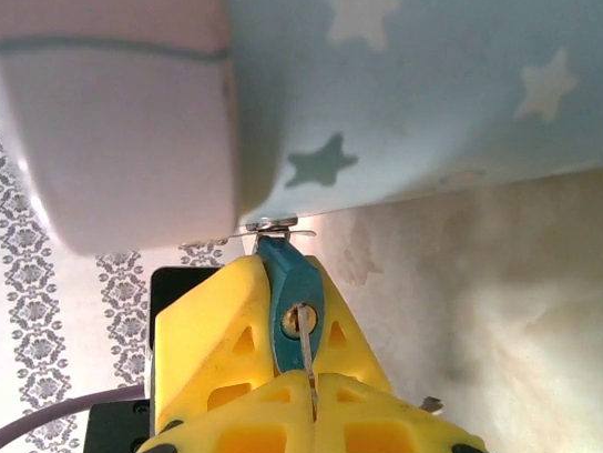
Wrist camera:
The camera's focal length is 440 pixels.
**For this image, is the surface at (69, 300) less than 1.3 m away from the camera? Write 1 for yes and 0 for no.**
1

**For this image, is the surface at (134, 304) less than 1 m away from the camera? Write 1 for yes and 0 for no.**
1

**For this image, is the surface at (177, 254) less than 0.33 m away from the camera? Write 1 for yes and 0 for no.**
0

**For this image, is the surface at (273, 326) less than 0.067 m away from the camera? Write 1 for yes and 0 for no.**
0

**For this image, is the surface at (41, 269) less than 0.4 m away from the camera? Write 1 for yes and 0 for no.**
0

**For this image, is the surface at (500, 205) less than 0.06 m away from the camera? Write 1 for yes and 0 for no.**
0

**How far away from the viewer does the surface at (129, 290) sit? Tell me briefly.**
The camera is 0.722 m from the surface at (129, 290).

